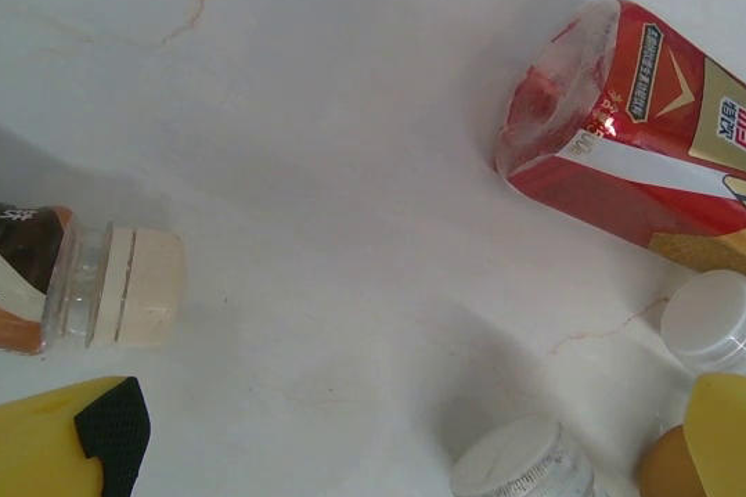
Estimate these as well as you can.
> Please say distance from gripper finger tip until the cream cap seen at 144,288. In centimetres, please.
It measures 7.9 centimeters.
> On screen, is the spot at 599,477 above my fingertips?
No.
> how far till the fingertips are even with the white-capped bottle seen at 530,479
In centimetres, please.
That'd be 3.2 centimeters.
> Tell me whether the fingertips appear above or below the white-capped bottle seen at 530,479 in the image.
In the image, the fingertips are above the white-capped bottle seen at 530,479.
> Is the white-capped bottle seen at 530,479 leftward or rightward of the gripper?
Pretty sure it's right.
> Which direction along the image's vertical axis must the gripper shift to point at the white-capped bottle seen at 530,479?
Down, in the camera frame.
